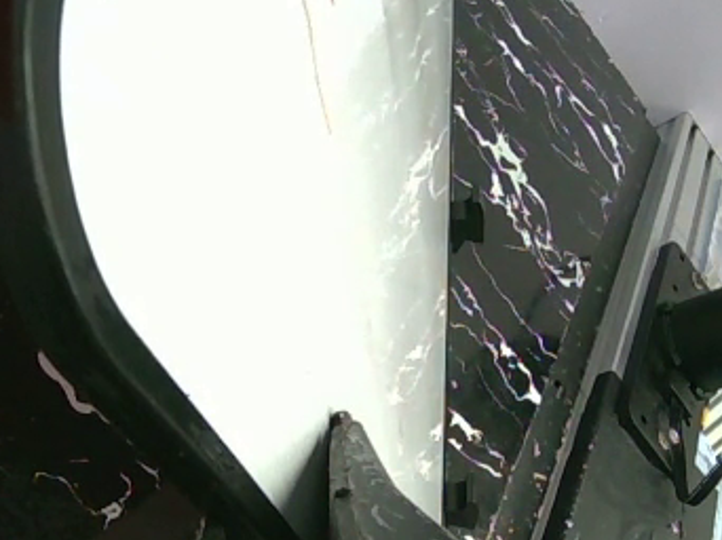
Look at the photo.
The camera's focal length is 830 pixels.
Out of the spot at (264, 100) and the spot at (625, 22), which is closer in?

the spot at (264, 100)

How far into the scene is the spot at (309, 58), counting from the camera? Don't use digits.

fourteen centimetres

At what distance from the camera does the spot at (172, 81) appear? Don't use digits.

eight centimetres

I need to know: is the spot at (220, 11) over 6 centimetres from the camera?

yes

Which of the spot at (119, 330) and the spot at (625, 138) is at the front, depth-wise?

the spot at (119, 330)

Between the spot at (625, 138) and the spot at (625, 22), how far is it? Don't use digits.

fourteen centimetres

